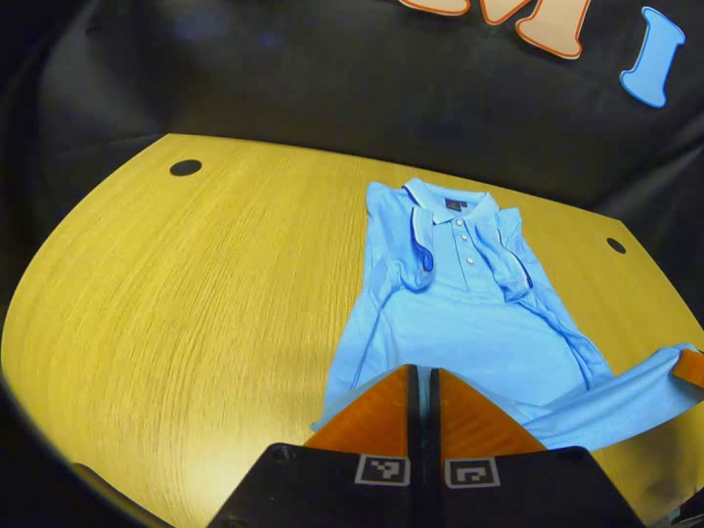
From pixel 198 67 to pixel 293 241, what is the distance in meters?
0.403

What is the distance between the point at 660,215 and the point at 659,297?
44.4 cm

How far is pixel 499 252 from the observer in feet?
1.149

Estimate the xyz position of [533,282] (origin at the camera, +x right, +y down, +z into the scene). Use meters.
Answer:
(0.206, 0.027, 0.315)

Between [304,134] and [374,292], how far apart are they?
14.42 inches

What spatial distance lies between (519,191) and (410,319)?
45.0 cm

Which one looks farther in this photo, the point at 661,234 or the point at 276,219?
the point at 661,234

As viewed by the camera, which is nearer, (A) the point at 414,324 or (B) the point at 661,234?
(A) the point at 414,324

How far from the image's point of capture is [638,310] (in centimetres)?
31.6

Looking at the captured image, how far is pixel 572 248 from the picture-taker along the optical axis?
1.342 ft

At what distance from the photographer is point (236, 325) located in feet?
0.848

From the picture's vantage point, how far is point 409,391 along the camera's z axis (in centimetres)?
11.7

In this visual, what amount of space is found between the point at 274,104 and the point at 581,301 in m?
0.578

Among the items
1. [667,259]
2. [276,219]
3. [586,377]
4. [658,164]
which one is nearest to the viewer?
[586,377]

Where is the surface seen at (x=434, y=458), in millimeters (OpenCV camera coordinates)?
(19, 66, 73)

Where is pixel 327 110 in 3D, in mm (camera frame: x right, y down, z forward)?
(-55, -280, 459)

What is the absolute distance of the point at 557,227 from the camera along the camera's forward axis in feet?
1.480

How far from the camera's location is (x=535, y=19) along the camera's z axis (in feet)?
0.897

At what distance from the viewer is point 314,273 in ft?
1.032

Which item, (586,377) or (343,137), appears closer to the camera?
(586,377)

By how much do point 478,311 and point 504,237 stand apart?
6.45 inches

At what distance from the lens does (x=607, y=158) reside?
0.452m

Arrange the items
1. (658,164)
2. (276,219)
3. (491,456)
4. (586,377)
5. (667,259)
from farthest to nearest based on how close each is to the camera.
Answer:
1. (667,259)
2. (658,164)
3. (276,219)
4. (586,377)
5. (491,456)
